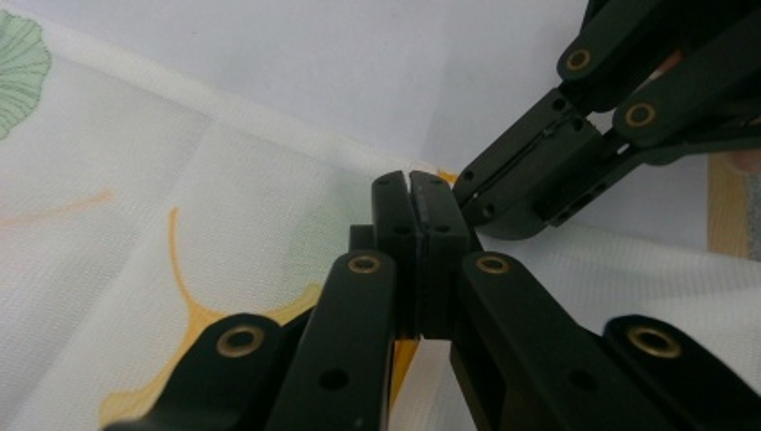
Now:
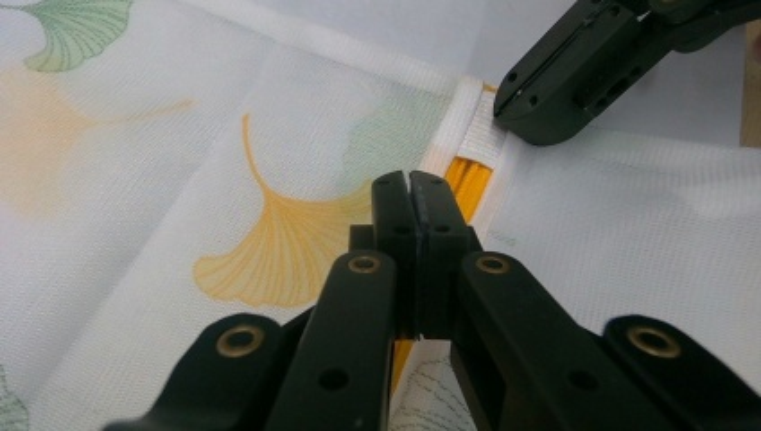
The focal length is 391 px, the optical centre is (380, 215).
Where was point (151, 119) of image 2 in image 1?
[61, 217]
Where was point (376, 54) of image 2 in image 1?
[323, 135]
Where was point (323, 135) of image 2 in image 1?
[261, 234]
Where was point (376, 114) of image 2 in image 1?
[321, 207]
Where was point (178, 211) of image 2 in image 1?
[87, 332]
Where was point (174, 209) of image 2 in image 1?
[83, 330]
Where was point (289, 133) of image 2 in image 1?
[222, 233]
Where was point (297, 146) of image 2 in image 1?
[230, 248]
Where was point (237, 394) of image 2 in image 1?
on the gripper
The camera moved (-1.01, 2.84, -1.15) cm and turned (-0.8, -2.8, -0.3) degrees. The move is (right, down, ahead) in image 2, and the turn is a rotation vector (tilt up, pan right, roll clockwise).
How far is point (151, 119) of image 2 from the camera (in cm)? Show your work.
Match in image 1: (61, 217)
Lens distortion: small
With the camera's turn undone = (61, 217) rotated by (0.8, 2.8, 0.3) degrees = (92, 210)
Disparity in y = 210 − 119 = 91 px
Pixels from centre = 210 − 215 = -5 px
Depth = (focal length × move down − pixels from centre × move ahead) ÷ disparity = (391 × 2.84 − (-5) × (-1.15)) ÷ 91 = (1110.44 − 5.75) ÷ 91 = 1104.69 ÷ 91 = 12.1 cm
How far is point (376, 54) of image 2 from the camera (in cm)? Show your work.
Match in image 1: (323, 135)
Lens distortion: small
With the camera's turn undone = (323, 135) rotated by (0.8, 2.8, 0.3) degrees = (343, 130)
Disparity in y = 130 − 54 = 76 px
Pixels from centre = 130 − 215 = -85 px
Depth = (focal length × move down − pixels from centre × move ahead) ÷ disparity = (391 × 2.84 − (-85) × (-1.15)) ÷ 76 = (1110.44 − 97.75) ÷ 76 = 1012.69 ÷ 76 = 13.3 cm
